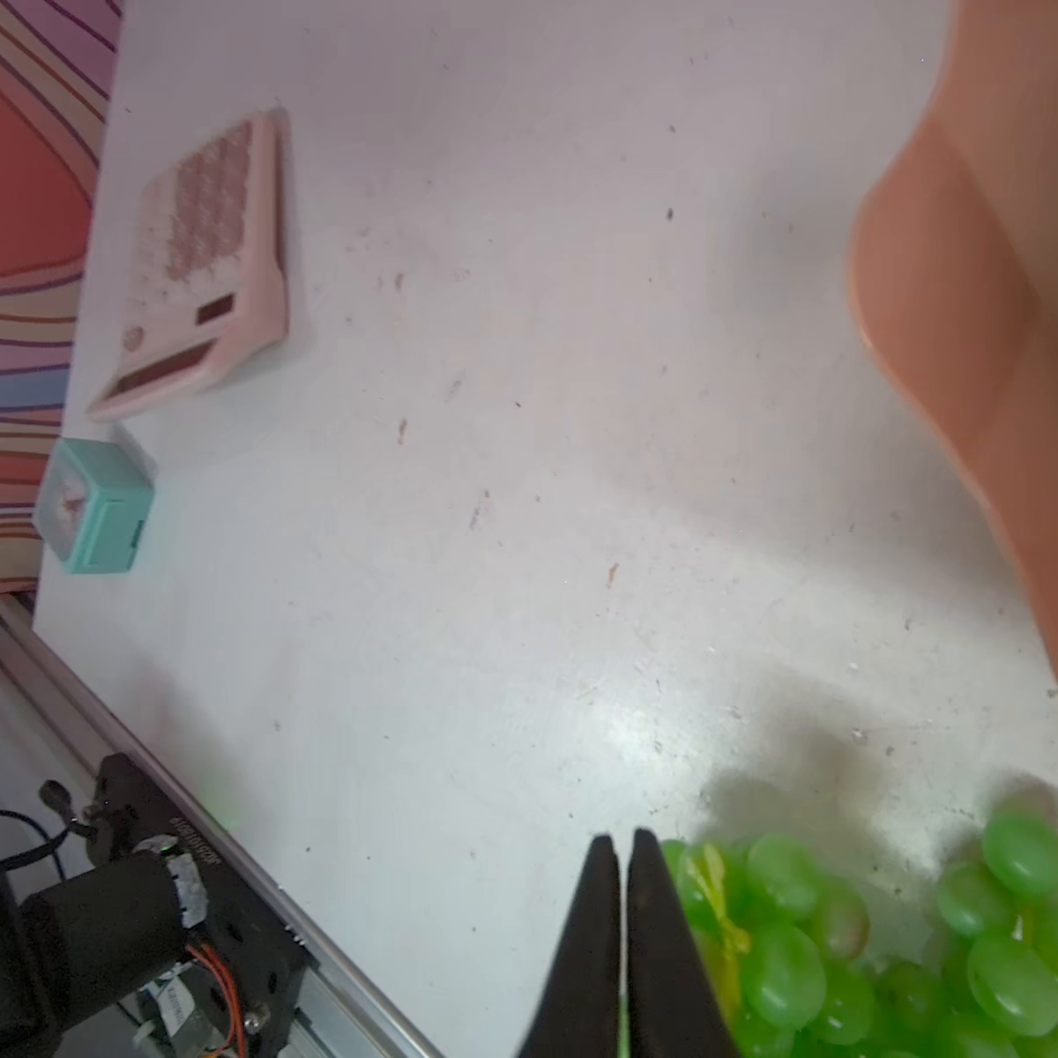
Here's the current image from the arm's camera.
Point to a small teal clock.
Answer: (95, 503)
